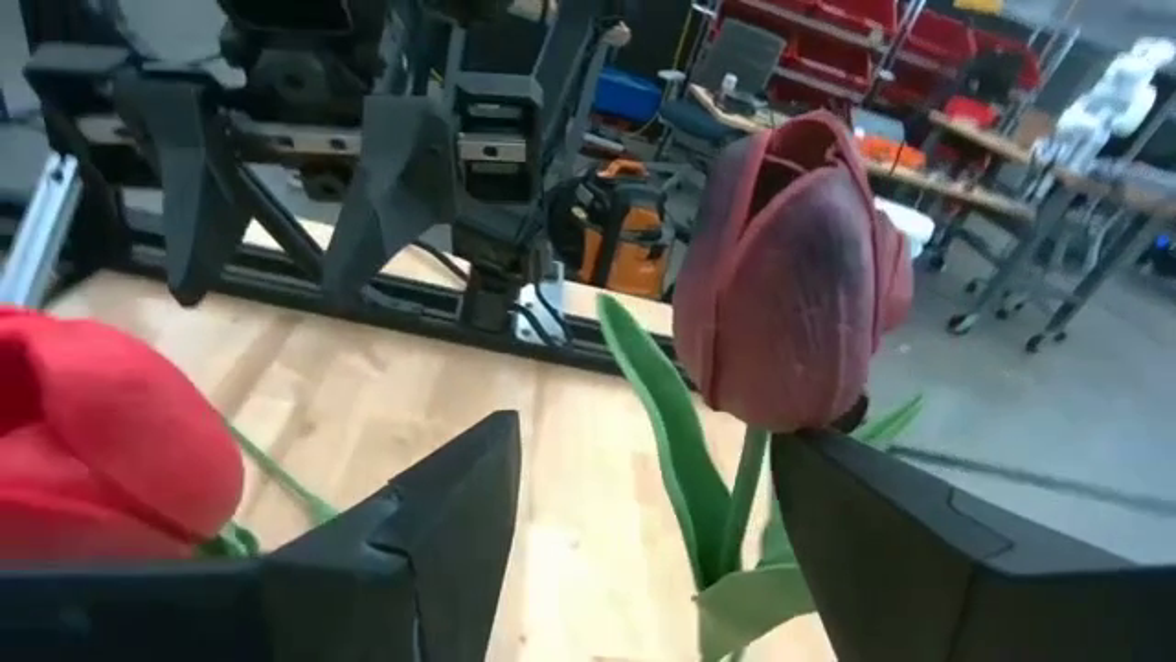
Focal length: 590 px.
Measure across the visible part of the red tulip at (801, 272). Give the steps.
Actual size: about 3.9 cm
Edge pixels: (693, 240), (908, 305)
Size in pixels = sqrt((908 - 693)^2 + (305 - 240)^2) = 225 px
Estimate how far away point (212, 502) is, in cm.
7.5
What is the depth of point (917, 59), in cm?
379.5
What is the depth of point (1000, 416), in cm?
264.7
